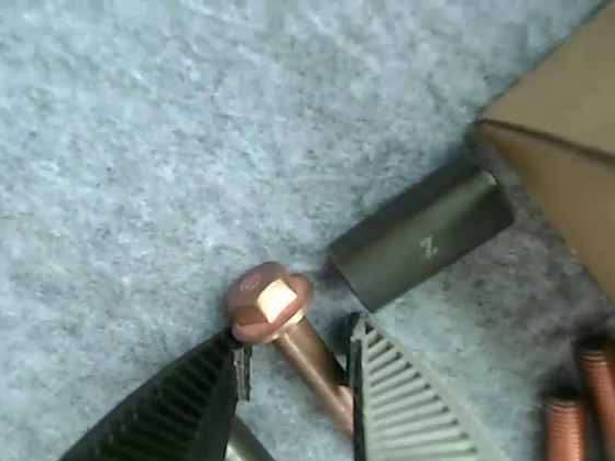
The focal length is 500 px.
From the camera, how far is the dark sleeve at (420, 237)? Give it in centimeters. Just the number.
9.9
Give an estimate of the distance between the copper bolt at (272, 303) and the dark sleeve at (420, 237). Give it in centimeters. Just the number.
3.3
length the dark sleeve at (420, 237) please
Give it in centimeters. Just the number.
3.5
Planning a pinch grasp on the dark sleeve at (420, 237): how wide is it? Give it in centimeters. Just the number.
1.8
